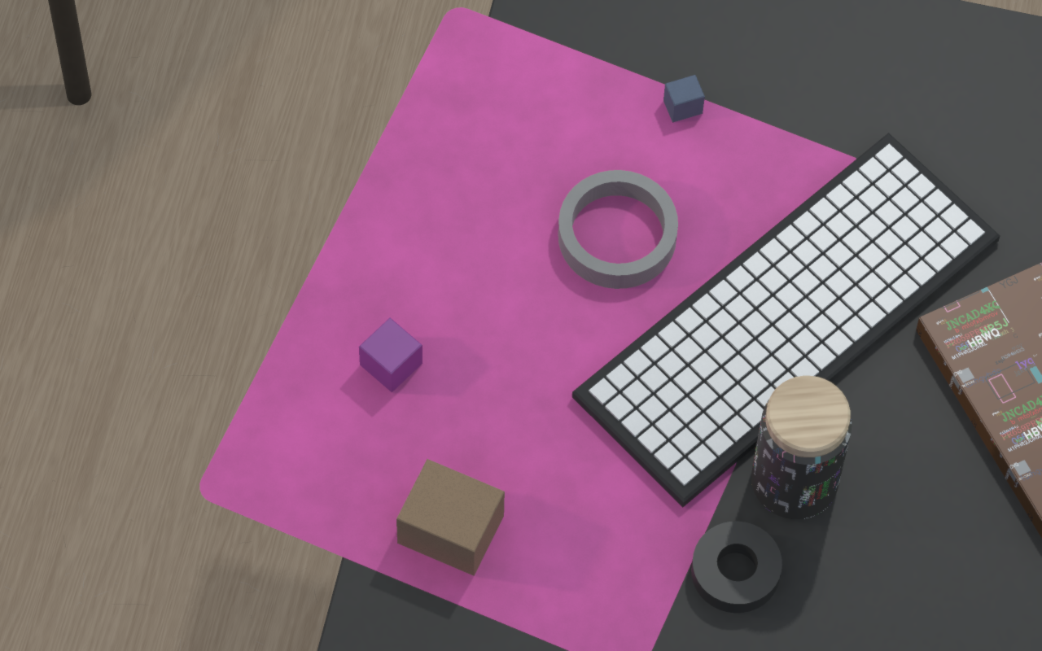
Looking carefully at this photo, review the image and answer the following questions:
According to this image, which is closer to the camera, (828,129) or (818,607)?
(818,607)

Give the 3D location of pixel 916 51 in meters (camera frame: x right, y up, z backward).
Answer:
(0.334, 0.232, -3.043)

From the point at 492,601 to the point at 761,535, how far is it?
21.7 centimetres

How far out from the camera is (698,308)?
2913mm

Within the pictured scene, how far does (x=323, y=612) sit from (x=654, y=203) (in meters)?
0.96

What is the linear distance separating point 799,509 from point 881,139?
35.1 centimetres

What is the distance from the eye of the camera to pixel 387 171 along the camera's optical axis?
298.4cm

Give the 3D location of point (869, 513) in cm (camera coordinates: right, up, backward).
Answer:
(27.7, -14.9, -285.3)

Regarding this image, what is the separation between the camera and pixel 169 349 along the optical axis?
3.90 metres

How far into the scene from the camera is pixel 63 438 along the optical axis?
151.73 inches

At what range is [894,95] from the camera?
302.4cm

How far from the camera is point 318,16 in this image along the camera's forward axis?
13.429ft

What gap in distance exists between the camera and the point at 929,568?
283.3cm

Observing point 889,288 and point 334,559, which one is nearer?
point 889,288

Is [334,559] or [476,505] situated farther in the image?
[334,559]

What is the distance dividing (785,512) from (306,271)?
1217 millimetres

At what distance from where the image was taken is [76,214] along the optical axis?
3975 mm
